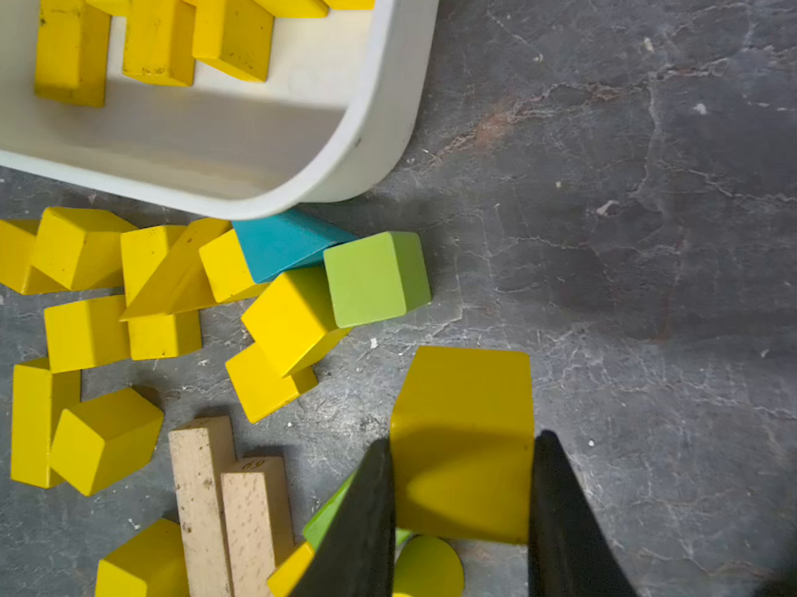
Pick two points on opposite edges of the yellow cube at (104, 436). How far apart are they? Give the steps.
Physical size: about 4.0 cm
Edge pixels: (87, 401), (125, 476)
Apparent size = sqrt((125 - 87)^2 + (476 - 401)^2) = 84 px
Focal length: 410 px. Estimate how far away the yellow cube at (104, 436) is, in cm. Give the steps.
Depth = focal length * physical size / apparent size = 410 * 4.0 / 84 = 19.5 cm
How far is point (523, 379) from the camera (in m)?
0.100
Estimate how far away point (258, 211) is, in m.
0.125
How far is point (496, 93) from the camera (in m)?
0.172
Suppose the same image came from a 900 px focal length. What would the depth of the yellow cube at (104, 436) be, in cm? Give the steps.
Depth = focal length * physical size / apparent size = 900 * 4.0 / 84 = 42.9 cm
